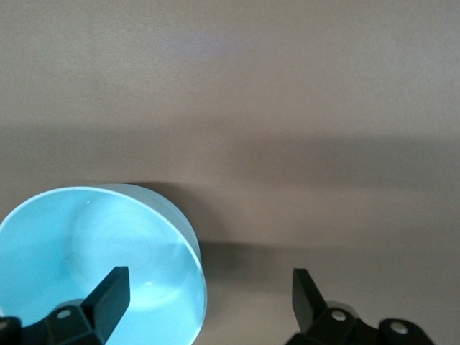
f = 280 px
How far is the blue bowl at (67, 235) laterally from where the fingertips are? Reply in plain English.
10.0 cm to the left to line up with the blue bowl.

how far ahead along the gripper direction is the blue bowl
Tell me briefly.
About 2.5 cm.

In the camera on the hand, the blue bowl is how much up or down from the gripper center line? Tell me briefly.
Go 1.5 cm up.

